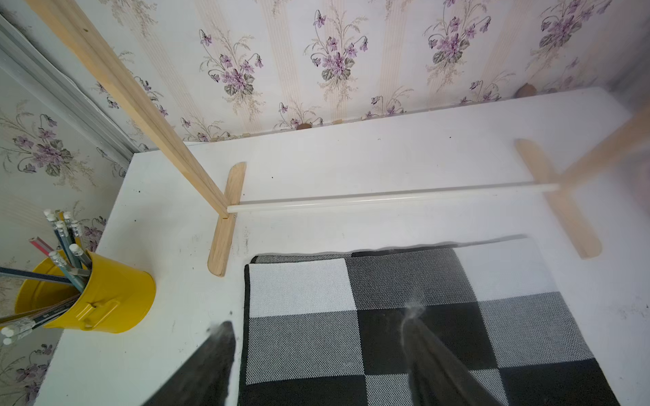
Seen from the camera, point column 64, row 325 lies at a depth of 27.6 centimeters.
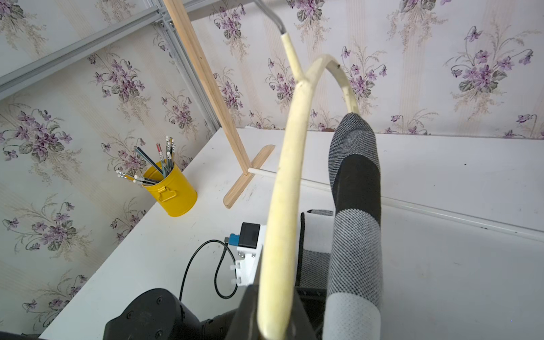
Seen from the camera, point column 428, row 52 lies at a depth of 47.9 centimeters.
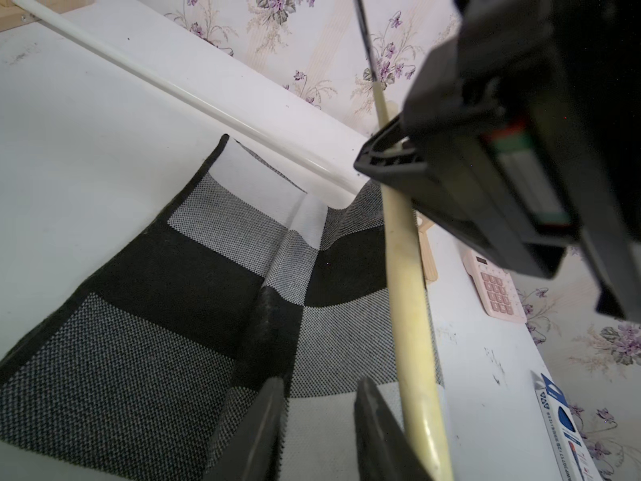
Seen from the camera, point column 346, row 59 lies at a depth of 54.2 centimeters.
